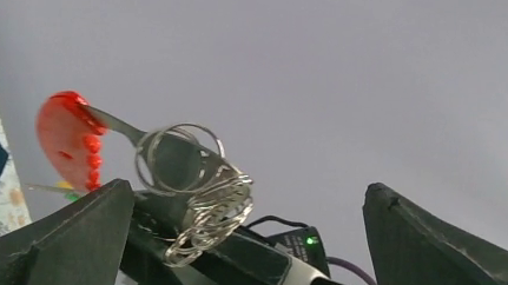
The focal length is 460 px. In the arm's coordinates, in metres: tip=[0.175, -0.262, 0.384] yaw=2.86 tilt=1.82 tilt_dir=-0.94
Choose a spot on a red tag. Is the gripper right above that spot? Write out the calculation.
Red tag: pixel (68, 133)
Spot straight below the gripper: (240, 194)
Error right in the image ~ -0.041 m
Error up in the image ~ 0.023 m
Image right, in the arm's axes = (cos(yaw), sin(yaw)) = (cos(2.86), sin(2.86)) = (-0.961, 0.278)
Image up, in the arm's axes = (-sin(yaw), cos(yaw)) = (-0.278, -0.961)
Move = error right * image right + error up * image up = -0.041 * (-0.961, 0.278) + 0.023 * (-0.278, -0.961) = (0.033, -0.034) m
Goal = tip + move = (0.175, -0.262) + (0.033, -0.034) = (0.208, -0.296) m
Distance to move = sqrt(0.033**2 + (-0.034)**2) = 0.047 m
Lined up (within 0.02 m)? 0.047 >= 0.02, so no
